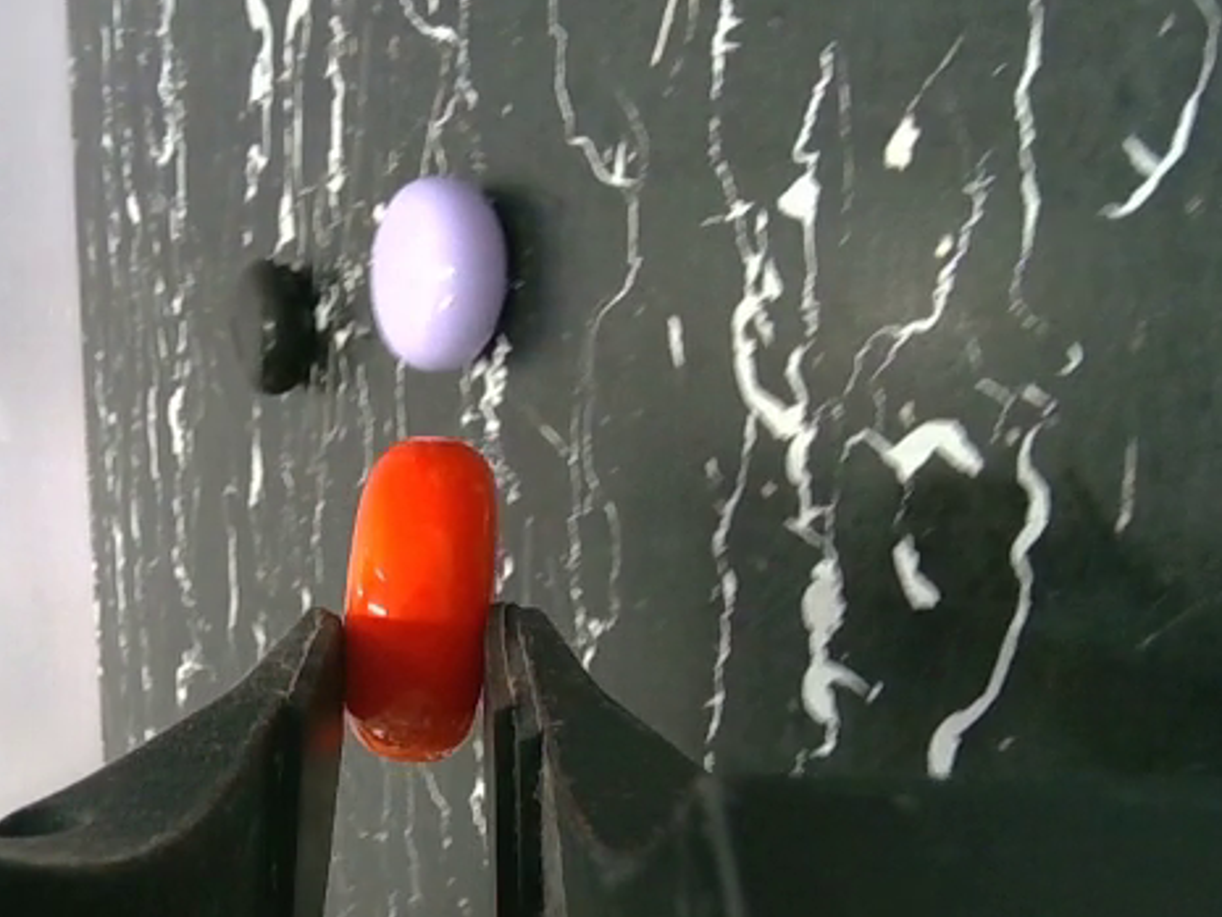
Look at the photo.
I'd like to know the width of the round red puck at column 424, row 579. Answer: The real-world width of the round red puck at column 424, row 579 is close to 19 millimetres.
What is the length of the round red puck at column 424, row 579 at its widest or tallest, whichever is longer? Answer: The length of the round red puck at column 424, row 579 is about 46 millimetres.
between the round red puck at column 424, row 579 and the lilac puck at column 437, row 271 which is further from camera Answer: Of the round red puck at column 424, row 579 and the lilac puck at column 437, row 271, the more distant from the viewpoint is the lilac puck.
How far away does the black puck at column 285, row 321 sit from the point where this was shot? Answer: The camera is separated from the black puck at column 285, row 321 by 361 millimetres.
